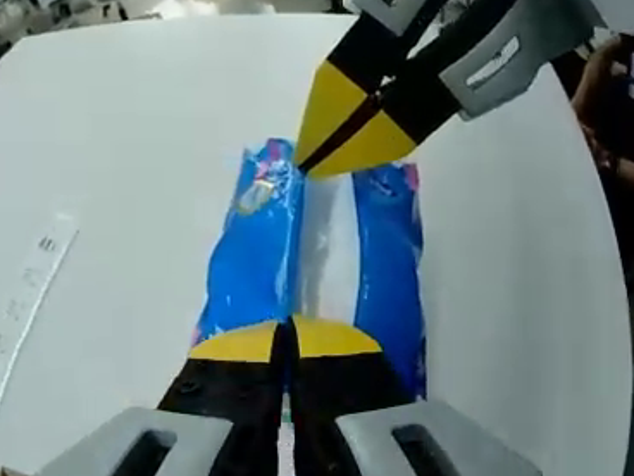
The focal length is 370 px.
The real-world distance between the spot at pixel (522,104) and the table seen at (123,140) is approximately 510 mm.
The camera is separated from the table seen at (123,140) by 389 mm.
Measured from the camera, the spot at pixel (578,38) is 86 mm away.
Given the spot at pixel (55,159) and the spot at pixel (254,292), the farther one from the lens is the spot at pixel (55,159).
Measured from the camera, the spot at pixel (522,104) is 396 mm away.
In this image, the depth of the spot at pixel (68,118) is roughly 418 mm.
